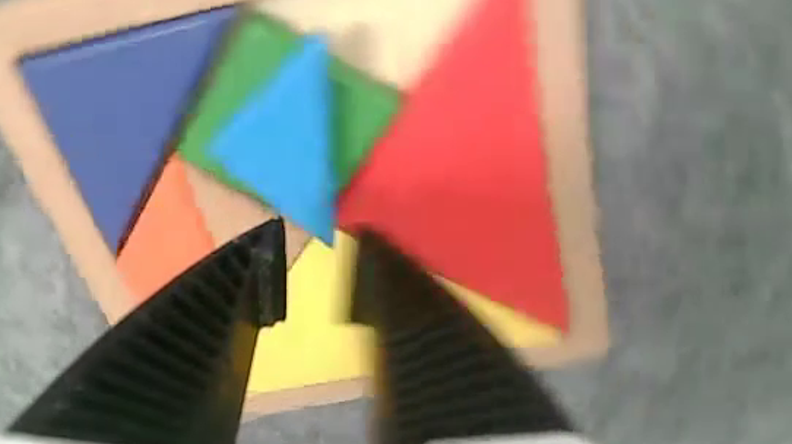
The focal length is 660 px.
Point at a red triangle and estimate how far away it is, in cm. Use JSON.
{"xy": [452, 181], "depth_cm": 14.6}
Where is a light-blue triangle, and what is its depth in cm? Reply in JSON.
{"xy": [273, 145], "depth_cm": 13.2}
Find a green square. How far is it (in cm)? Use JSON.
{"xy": [260, 43], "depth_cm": 13.0}
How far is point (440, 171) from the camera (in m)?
0.145
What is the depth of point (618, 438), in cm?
19.3
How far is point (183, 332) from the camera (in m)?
0.097
